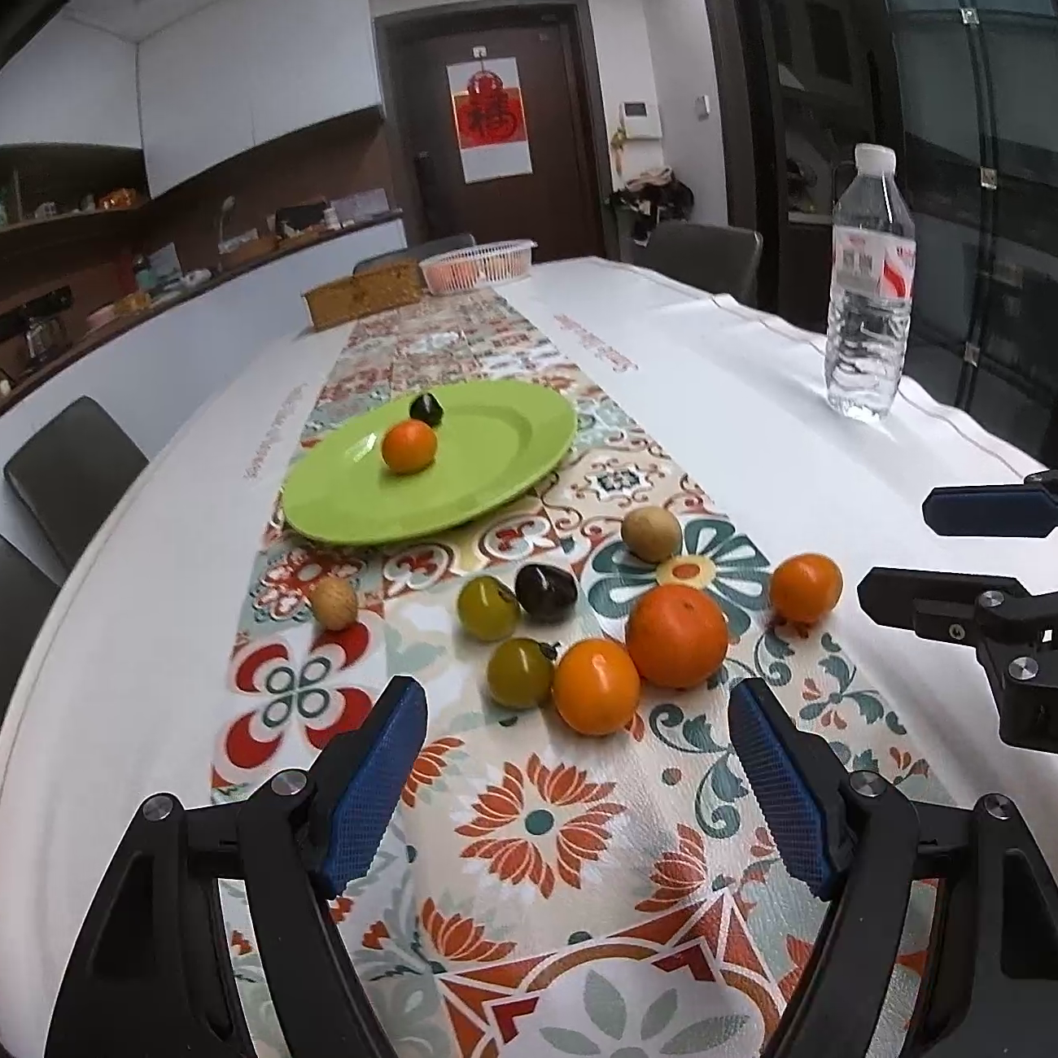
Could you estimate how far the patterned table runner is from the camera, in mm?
~154 mm
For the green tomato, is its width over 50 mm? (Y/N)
N
